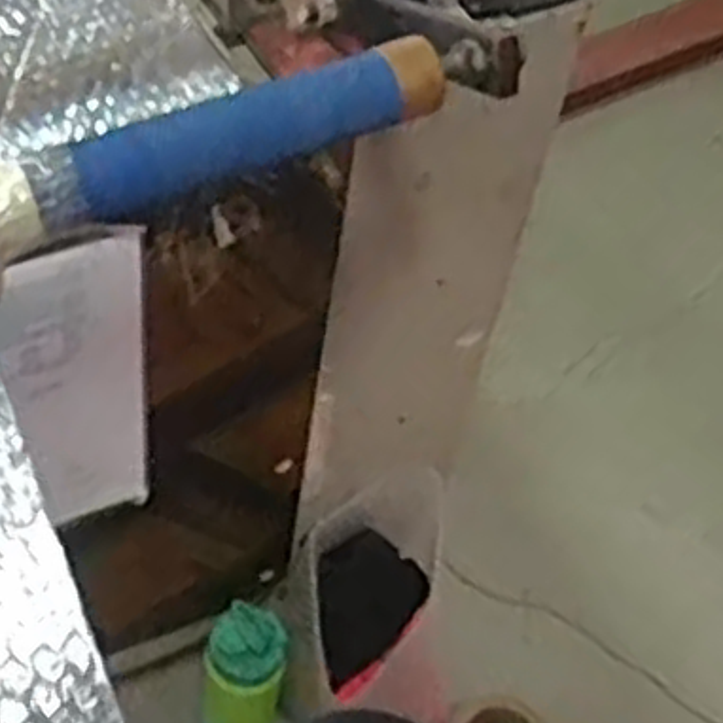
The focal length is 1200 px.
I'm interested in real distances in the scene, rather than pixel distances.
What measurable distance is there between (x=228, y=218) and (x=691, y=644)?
0.862 meters

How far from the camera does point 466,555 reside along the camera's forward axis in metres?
1.373

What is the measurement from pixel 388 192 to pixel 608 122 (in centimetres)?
110.8

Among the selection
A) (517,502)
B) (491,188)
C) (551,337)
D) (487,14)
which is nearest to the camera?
(487,14)

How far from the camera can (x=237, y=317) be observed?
794 mm

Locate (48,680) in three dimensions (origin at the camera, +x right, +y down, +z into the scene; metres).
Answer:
(-0.113, 0.116, 0.426)

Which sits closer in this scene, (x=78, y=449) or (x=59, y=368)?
(x=59, y=368)

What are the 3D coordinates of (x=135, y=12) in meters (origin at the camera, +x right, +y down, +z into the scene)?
(-0.133, -0.206, 0.701)

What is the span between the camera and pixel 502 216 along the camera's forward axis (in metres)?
0.924

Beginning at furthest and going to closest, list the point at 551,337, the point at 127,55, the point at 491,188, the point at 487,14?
the point at 551,337
the point at 491,188
the point at 487,14
the point at 127,55

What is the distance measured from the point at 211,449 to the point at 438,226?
0.777ft

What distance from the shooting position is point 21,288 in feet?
2.221

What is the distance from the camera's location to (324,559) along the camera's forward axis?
1.134 m

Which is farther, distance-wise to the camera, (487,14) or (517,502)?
(517,502)

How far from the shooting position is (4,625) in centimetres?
42.8

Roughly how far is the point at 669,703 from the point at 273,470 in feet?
1.969

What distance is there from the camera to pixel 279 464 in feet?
3.199

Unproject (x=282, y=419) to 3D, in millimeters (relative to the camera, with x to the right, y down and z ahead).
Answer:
(-61, 45, 930)

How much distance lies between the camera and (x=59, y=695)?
1.395 ft

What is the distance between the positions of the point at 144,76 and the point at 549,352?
3.629 feet

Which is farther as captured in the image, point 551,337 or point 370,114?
point 551,337

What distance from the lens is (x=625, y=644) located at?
4.393 ft

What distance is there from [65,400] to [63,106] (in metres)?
0.207
